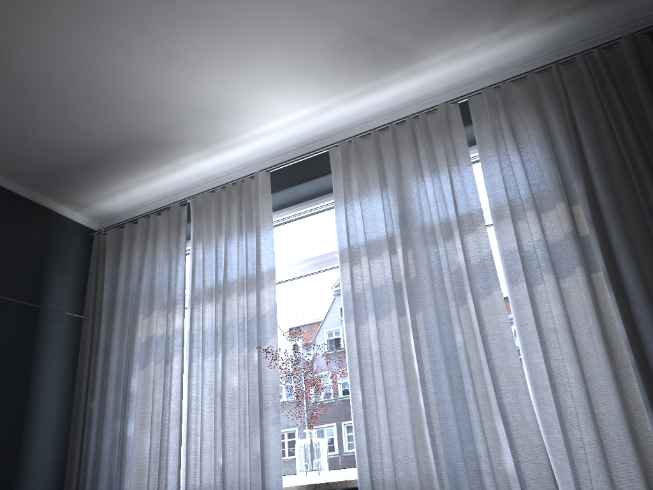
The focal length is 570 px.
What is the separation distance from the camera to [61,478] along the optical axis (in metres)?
3.82

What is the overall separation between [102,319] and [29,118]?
1417mm

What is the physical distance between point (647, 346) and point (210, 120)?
271cm

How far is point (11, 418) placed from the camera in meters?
3.62

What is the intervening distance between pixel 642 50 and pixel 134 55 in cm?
263

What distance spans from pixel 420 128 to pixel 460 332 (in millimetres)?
1250

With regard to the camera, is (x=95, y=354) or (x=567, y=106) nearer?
(x=567, y=106)

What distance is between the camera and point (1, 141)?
3.62 metres

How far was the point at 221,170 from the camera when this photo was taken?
13.4ft

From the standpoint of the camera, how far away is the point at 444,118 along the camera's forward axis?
3.20 m

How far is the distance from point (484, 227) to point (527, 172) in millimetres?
346

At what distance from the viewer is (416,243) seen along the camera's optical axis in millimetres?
3066

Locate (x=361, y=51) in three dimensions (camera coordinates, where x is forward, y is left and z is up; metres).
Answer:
(3.15, -0.20, 1.12)

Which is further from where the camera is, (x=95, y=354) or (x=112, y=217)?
(x=112, y=217)

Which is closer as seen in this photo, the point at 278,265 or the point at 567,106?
the point at 567,106

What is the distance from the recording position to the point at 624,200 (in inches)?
103

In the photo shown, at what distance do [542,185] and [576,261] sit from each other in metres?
0.42

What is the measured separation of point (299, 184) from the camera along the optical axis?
12.6ft

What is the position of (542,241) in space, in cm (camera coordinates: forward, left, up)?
(275, -105, 6)

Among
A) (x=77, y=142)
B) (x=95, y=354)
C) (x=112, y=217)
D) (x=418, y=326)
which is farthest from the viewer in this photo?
(x=112, y=217)

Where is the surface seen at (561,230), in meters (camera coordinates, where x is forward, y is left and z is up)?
(2.70, -1.12, 0.11)

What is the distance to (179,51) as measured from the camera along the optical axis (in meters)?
3.05

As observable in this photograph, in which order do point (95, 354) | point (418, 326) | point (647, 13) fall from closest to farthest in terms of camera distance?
point (418, 326) → point (647, 13) → point (95, 354)
